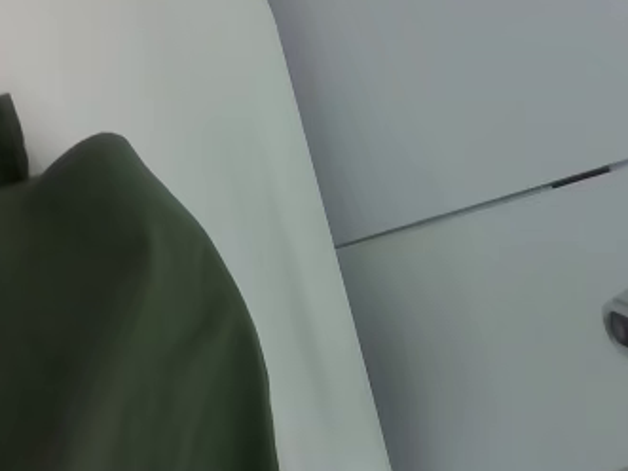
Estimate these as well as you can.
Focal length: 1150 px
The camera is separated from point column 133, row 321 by 38 centimeters.
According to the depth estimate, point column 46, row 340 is 36 centimeters from the camera.
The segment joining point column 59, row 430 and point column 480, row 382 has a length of 53 centimeters.
